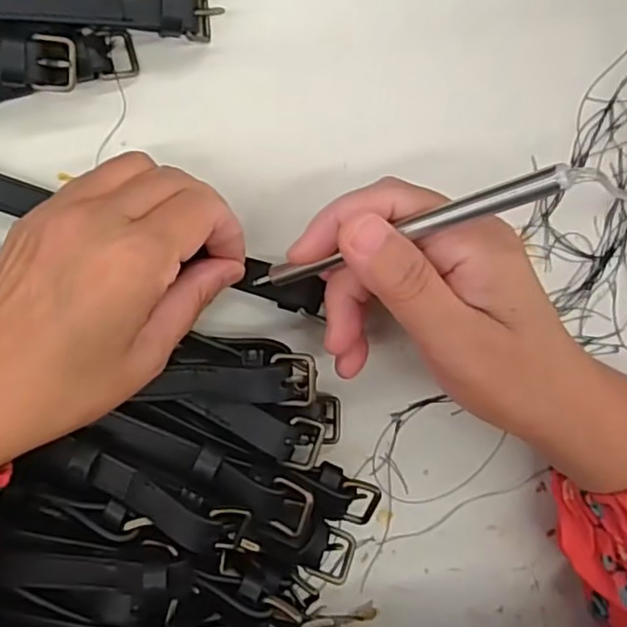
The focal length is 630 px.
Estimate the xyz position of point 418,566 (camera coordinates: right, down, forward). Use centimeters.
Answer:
(4.9, 12.1, 32.2)

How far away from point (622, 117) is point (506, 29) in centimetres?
7.0

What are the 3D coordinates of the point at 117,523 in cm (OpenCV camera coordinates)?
(-8.3, 8.6, 26.4)

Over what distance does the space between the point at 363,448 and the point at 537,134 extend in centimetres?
17.4

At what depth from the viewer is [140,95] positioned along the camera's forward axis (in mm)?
277

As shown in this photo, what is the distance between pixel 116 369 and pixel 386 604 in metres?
0.182

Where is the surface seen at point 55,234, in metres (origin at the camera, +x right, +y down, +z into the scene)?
(-0.090, -0.028, 0.213)

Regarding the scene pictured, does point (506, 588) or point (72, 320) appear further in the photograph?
point (506, 588)

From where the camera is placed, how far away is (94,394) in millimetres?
228

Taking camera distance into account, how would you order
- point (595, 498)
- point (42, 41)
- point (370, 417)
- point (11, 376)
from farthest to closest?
1. point (370, 417)
2. point (595, 498)
3. point (42, 41)
4. point (11, 376)

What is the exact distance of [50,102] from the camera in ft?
0.893

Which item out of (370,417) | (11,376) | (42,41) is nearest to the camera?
(11,376)

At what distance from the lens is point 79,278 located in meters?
0.210

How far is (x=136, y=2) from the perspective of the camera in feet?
0.826

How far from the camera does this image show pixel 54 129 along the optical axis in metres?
0.274

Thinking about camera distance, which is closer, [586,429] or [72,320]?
[72,320]

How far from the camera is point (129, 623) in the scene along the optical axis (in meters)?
0.262

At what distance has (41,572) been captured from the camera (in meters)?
0.266

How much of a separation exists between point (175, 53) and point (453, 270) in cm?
16.1

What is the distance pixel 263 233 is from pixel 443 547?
0.175 m

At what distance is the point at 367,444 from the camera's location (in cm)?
31.3

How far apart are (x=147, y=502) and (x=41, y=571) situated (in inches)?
2.28

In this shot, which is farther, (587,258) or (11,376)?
(587,258)
